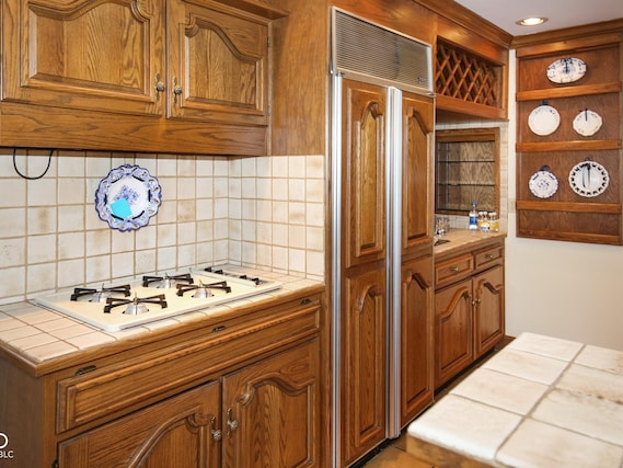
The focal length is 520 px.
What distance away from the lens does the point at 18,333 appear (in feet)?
4.94

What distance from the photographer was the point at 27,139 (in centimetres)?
153

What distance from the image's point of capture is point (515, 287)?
3.92 m

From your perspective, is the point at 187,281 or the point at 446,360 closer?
the point at 187,281

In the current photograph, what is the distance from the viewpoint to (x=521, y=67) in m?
3.76

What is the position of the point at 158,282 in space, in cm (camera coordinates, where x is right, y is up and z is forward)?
(-63, -20, 215)

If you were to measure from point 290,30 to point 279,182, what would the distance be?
646 mm

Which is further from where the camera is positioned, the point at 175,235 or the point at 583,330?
the point at 583,330

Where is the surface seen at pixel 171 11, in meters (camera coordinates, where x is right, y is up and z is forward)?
(-0.50, 0.79, 1.85)

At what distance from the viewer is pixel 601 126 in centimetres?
347

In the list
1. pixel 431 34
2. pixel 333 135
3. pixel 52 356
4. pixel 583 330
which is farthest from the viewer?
pixel 583 330

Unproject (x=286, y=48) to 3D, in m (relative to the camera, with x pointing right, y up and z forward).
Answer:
(-0.11, 0.79, 2.24)

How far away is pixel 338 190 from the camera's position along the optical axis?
2.17 m

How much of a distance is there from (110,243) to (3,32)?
889 mm

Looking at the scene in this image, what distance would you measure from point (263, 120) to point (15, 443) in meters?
1.50

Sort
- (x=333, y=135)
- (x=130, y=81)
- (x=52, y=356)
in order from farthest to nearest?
(x=333, y=135) > (x=130, y=81) > (x=52, y=356)

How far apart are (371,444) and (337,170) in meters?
1.30

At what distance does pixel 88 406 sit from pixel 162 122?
3.25ft

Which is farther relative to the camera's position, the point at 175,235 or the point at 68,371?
the point at 175,235

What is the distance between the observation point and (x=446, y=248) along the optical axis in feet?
10.0

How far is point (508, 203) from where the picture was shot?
3885 mm

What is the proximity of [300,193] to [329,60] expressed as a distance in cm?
55

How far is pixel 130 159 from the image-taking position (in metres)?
2.15
